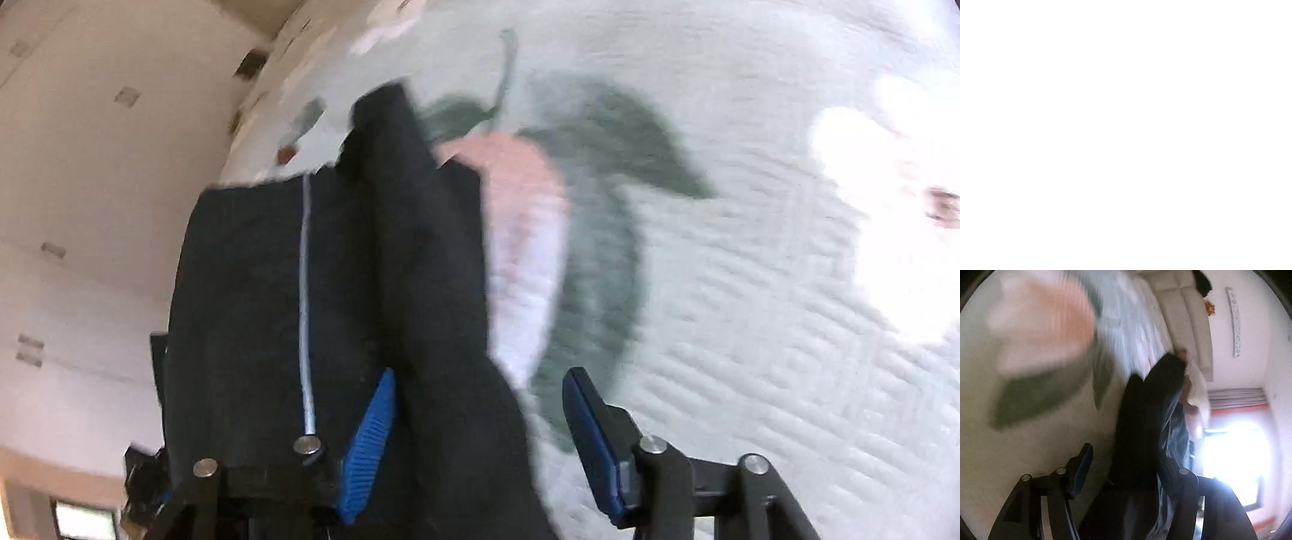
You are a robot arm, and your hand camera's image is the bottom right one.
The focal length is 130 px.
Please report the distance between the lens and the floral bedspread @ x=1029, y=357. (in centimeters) Approximately 7.3 cm.
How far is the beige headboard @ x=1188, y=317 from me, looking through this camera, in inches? I'd estimate 46.0 in.
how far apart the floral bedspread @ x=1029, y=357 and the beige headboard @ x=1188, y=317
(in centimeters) It comes to 183.9 cm.
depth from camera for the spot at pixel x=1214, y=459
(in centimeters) Looks like 171.5 cm.
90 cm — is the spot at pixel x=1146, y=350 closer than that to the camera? yes
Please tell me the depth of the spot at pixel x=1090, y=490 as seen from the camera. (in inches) I'd say 4.8 in.
